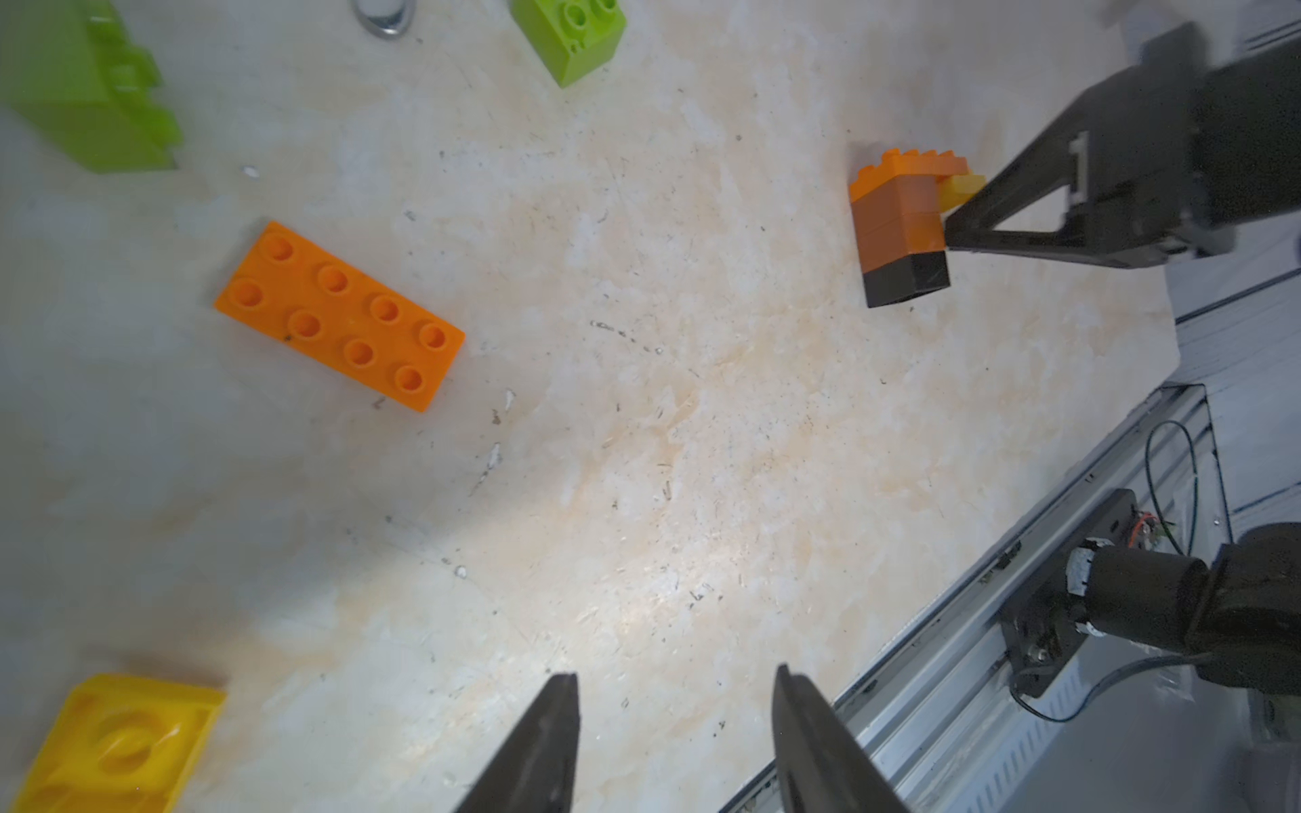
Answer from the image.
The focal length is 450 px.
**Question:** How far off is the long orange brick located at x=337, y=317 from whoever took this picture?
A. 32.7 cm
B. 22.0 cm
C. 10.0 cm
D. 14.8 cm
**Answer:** D. 14.8 cm

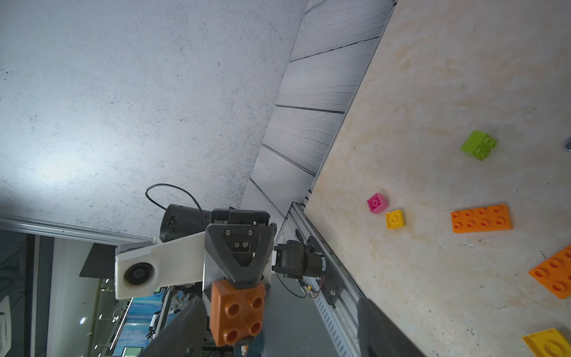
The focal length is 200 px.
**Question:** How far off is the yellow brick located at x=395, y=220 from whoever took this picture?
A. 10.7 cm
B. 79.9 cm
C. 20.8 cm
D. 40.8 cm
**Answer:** D. 40.8 cm

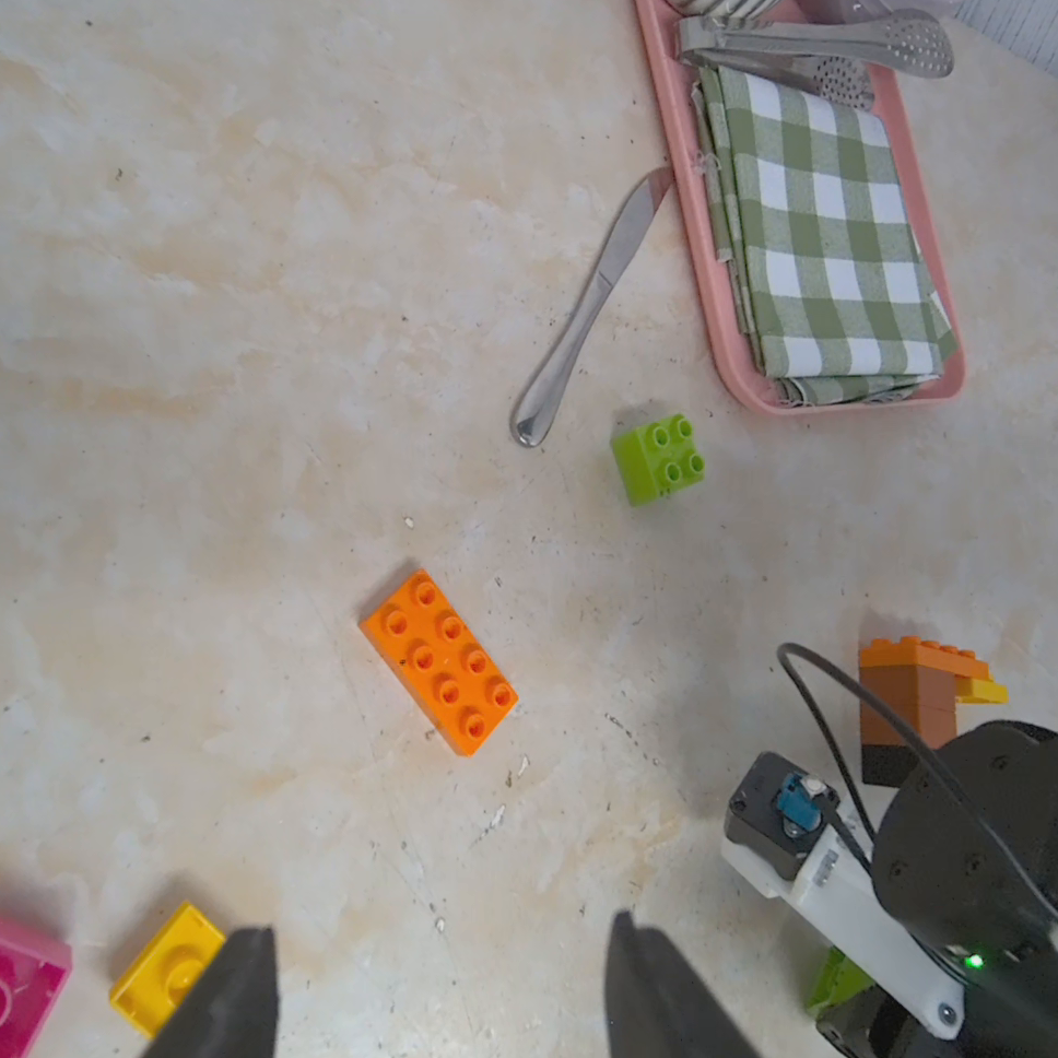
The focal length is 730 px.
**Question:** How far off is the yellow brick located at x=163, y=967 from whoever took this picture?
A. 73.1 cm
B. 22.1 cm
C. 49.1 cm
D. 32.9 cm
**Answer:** B. 22.1 cm

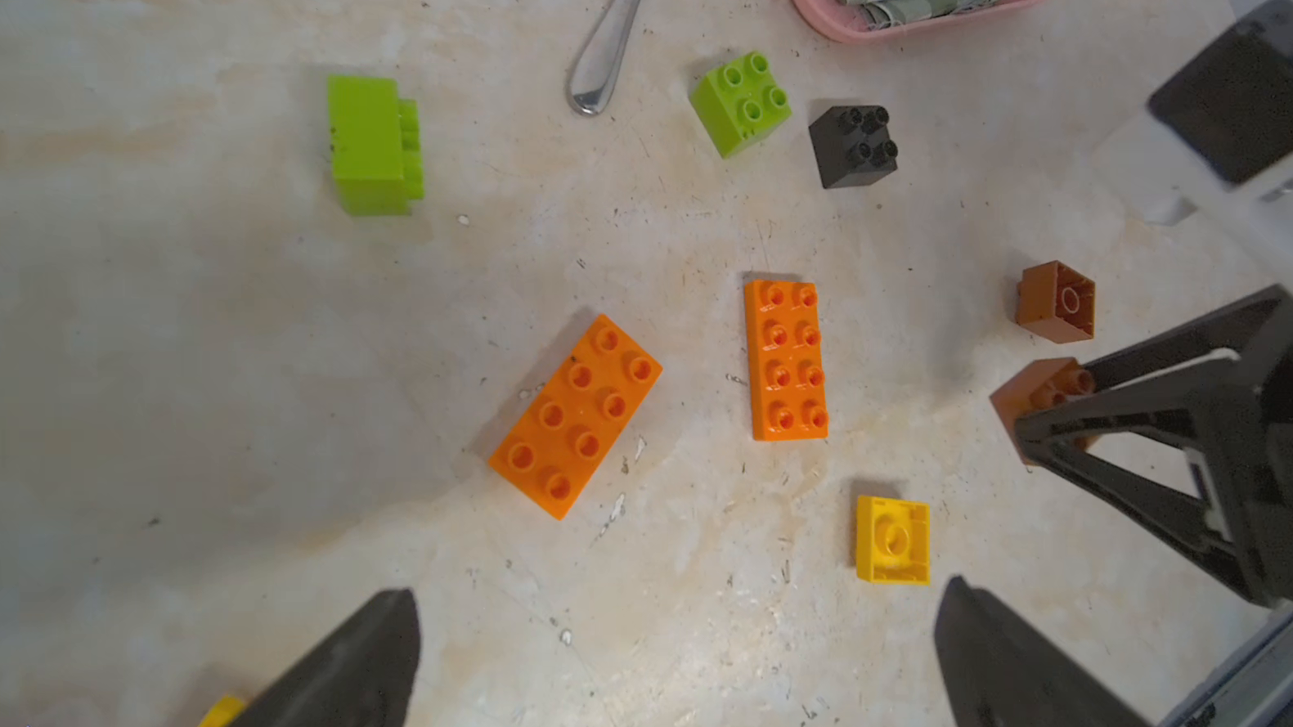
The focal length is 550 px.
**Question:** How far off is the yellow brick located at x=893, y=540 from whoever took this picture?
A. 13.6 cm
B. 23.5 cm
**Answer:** B. 23.5 cm

